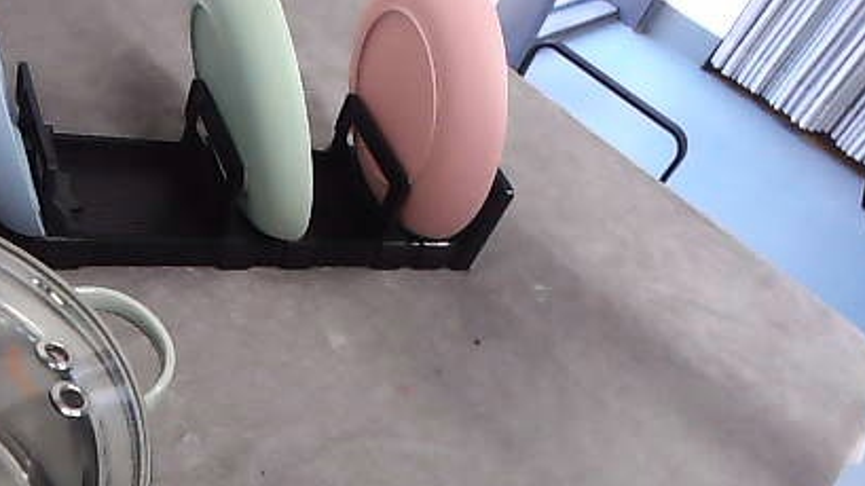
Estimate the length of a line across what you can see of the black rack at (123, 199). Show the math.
Real size ≈ 11.7 cm
Edges: (190, 264), (211, 94)
Size in pixels = sqrt((211 - 190)^2 + (264 - 94)^2) = 171 px
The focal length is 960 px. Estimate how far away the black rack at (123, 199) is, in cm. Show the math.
Depth = focal length * real size / size in pixels = 960 * 11.7 / 171 = 65.7 cm
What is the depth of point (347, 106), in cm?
73.9
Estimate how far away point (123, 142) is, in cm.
70.2
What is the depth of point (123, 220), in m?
0.66
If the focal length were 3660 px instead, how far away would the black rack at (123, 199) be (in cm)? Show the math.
Depth = focal length * real size / size in pixels = 3660 * 11.7 / 171 = 250.4 cm
